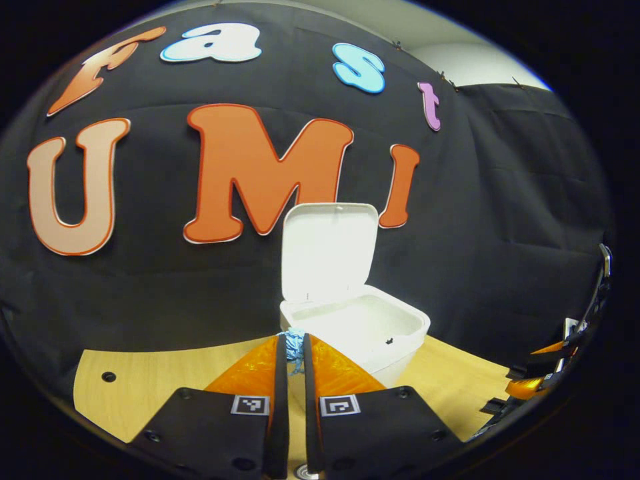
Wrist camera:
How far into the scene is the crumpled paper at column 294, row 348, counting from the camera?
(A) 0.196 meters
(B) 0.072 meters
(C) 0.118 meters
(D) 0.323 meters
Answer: (C)
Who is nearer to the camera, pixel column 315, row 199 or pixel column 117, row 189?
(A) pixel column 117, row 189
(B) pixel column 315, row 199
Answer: (A)
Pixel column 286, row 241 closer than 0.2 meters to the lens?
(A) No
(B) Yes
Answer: (A)
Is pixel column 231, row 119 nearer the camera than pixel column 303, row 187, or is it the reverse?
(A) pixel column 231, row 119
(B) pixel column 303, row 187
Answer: (A)
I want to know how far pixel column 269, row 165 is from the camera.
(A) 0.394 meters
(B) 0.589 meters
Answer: (A)
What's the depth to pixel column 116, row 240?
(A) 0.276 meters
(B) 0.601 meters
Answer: (A)
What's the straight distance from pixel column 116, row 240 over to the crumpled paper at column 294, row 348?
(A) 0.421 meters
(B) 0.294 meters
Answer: (A)
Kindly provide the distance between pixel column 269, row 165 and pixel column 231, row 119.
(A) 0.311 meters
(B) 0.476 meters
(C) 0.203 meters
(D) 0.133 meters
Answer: (D)
